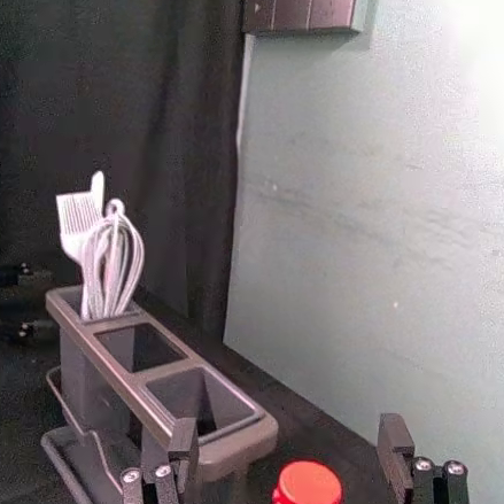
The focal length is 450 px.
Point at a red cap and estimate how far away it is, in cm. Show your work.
Location: (308, 493)
Edge pixels: (273, 492), (341, 492)
Size in pixels = 341 - 273 = 68 px
Real size ≈ 3.1 cm
Distance = focal length × real size / size in pixels = 450 × 3.1 / 68 = 20.5 cm
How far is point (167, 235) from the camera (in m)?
1.03
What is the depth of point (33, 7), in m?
0.75
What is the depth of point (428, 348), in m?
0.75
